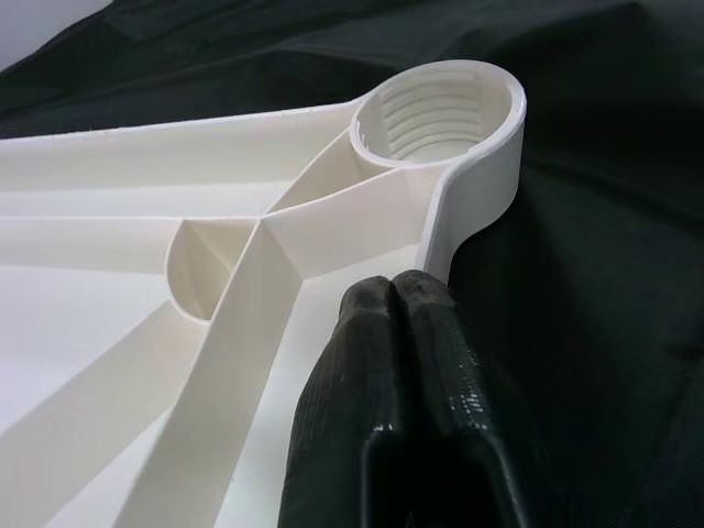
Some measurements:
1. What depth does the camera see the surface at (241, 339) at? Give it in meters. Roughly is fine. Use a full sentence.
The distance from the camera to the surface at (241, 339) is 0.13 meters.
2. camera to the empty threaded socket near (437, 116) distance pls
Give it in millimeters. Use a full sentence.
In camera coordinates, the empty threaded socket near (437, 116) has a depth of 144 millimeters.
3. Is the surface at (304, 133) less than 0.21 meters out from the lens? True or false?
True
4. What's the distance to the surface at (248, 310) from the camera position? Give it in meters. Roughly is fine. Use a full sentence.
The camera is separated from the surface at (248, 310) by 0.13 meters.
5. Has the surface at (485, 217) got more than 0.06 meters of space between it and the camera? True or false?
True
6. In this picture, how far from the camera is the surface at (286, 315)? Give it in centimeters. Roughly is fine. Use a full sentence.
The depth of the surface at (286, 315) is 15 centimeters.
